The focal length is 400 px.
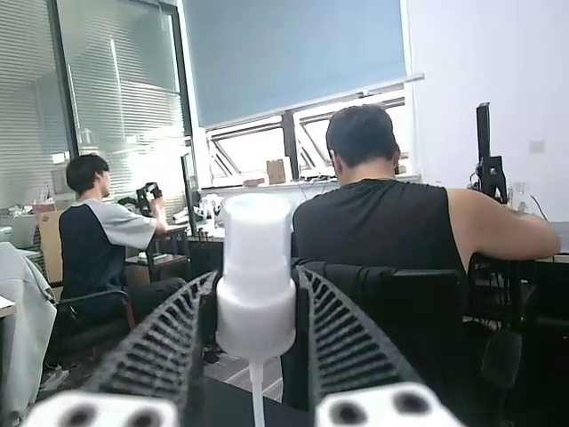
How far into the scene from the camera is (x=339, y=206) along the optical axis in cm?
89.4

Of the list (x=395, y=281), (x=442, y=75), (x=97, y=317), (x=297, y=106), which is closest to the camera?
(x=395, y=281)

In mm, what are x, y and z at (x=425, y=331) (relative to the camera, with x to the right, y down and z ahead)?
(274, 233, 764)

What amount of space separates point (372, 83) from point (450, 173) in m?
0.684

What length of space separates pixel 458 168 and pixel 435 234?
4.970 feet

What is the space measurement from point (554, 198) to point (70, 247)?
2.194m

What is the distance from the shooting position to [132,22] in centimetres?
316.1

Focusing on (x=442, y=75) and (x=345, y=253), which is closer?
(x=345, y=253)

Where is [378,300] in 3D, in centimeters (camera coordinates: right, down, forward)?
(18.3, 17.2, 75.3)

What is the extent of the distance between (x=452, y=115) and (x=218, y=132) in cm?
176.6

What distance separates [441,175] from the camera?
220.8 cm

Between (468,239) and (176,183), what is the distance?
9.343 ft

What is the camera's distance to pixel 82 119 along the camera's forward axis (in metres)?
2.932

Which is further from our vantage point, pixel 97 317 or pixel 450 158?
pixel 450 158

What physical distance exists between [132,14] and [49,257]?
2.146m

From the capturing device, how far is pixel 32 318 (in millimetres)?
1410

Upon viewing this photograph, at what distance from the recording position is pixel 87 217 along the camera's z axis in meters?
1.779

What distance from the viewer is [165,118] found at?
10.910 ft

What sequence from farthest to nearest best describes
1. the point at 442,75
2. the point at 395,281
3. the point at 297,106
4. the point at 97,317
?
the point at 297,106 → the point at 442,75 → the point at 97,317 → the point at 395,281

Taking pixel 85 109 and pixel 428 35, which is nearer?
pixel 428 35

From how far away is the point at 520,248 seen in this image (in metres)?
0.843

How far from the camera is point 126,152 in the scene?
3129mm

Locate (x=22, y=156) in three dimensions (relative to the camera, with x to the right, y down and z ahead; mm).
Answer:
(-1694, -340, 2667)
